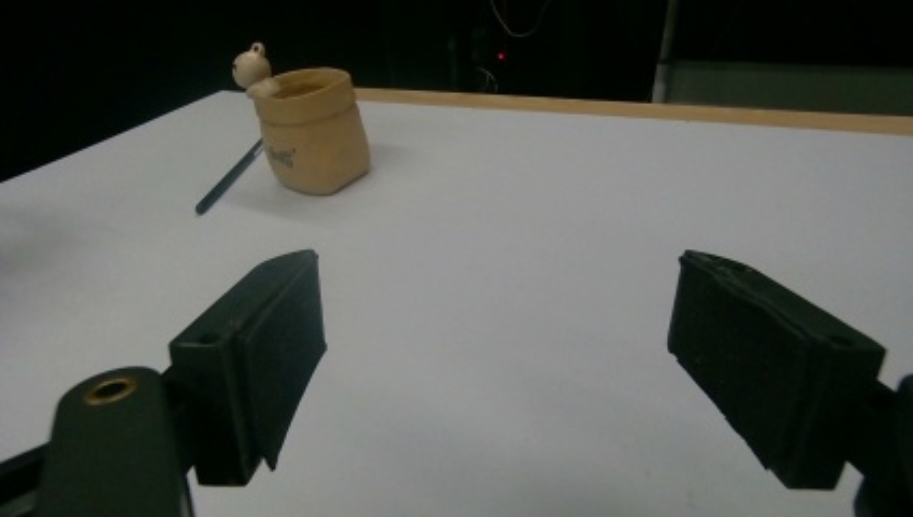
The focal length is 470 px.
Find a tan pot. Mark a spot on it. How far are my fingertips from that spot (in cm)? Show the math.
Where the fingertips would meet: pixel (492, 294), depth ~ 11.2 cm
Tan pot: pixel (313, 130), depth ~ 32.8 cm
Ahead = object depth - fingertip depth = 32.8 - 11.2 = 21.6 cm
Right of the fingertips ~ -10.8 cm
Down from the fingertips ~ -9.9 cm
Total distance = sqrt(ahead**2 + right**2 + down**2) = sqrt(21.6**2 + (-10.8)**2 + (-9.9)**2) = 26.1 cm
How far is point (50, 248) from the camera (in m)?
0.343
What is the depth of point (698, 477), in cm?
15.6
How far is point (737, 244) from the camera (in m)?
0.251
